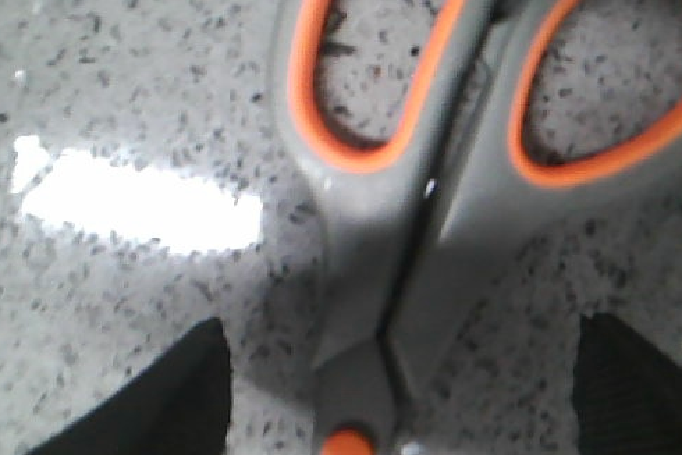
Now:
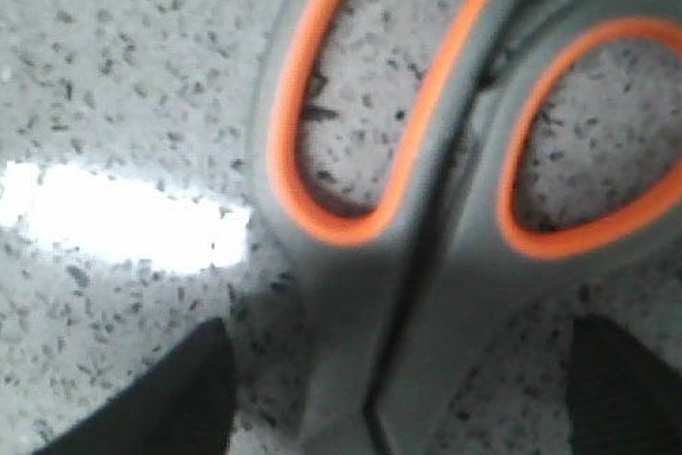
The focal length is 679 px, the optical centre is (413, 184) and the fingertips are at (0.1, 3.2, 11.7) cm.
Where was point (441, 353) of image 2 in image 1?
[452, 280]
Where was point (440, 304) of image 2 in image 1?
[451, 233]
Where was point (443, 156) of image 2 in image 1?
[456, 87]
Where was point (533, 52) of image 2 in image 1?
out of view
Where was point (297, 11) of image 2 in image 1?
out of view
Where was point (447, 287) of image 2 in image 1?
[458, 217]
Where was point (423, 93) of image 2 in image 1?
[438, 26]
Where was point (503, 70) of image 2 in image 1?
[515, 4]
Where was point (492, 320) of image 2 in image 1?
[501, 249]
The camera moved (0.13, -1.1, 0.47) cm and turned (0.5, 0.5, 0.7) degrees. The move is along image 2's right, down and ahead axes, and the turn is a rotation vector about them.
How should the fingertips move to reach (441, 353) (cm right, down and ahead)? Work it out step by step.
Same point in image 1: (452, 280)
Lens distortion: small
Without the rotation = (452, 280) rotated by (-0.5, -0.5, -0.7) degrees = (447, 286)
Parallax in y = 286 - 353 = -67 px
Pixels from centre = 286 - 184 = 102 px
Depth = (focal length * move down - pixels from centre * move ahead) / parallax = (679 * (-1.1) - 102 * 0.47) / (-67) = (-746.9 - 47.94) / (-67) = -794.84 / (-67) = 11.9 cm
Right of the camera = (x - centre x) * depth / focal length = (441 - 413) * 11.9 / 679 = 0.5 cm
Down from the camera = (y - centre y) * depth / focal length = (353 - 184) * 11.9 / 679 = 3.0 cm
Offset = (right, down, depth) - fingertips = (0.5, 3.0, 11.9) - (0.1, 3.2, 11.7) = (0.4, -0.2, 0.2) cm
Would closing now pinch that exact spot? yes
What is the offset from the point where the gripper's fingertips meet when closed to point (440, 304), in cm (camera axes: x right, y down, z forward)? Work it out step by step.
Same point in image 1: (451, 233)
Lens distortion: small
Without the rotation = (451, 233) rotated by (-0.5, -0.5, -0.7) degrees = (446, 239)
Parallax in y = 239 - 304 = -65 px
Pixels from centre = 239 - 184 = 55 px
Depth = (focal length * move down - pixels from centre * move ahead) / parallax = (679 * (-1.1) - 55 * 0.47) / (-65) = (-746.9 - 25.85) / (-65) = -772.75 / (-65) = 11.9 cm
Right of the camera = (x - centre x) * depth / focal length = (440 - 413) * 11.9 / 679 = 0.5 cm
Down from the camera = (y - centre y) * depth / focal length = (304 - 184) * 11.9 / 679 = 2.1 cm
Offset = (right, down, depth) - fingertips = (0.5, 2.1, 11.9) - (0.1, 3.2, 11.7) = (0.4, -1.1, 0.2) cm
Would closing now pinch that exact spot? maybe
